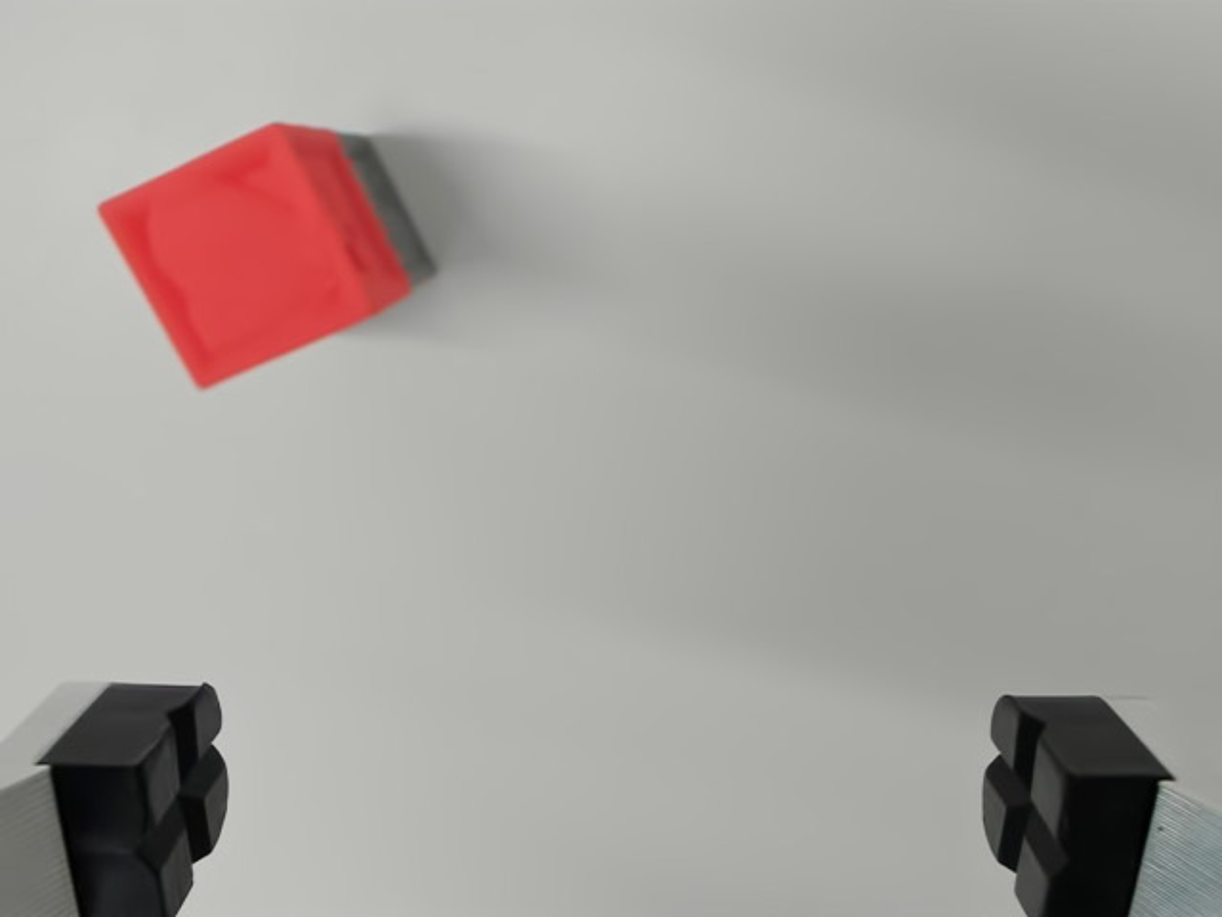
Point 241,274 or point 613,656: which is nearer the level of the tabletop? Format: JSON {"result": "point 613,656"}
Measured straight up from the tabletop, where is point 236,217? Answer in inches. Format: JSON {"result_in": 4.1}
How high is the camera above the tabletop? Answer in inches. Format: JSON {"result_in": 14.5}
